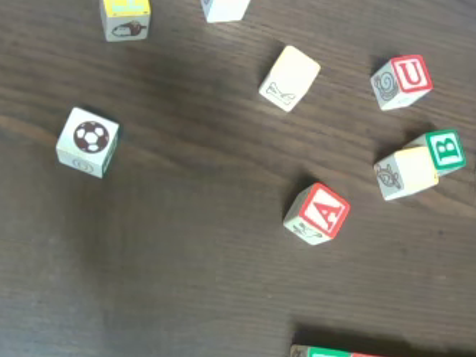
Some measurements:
Input: Let's figure out how wide the J-marked block near <284, 87> is. A rough figure will do.
Output: To grasp the J-marked block near <284, 87>, the gripper must open about 0.03 m.
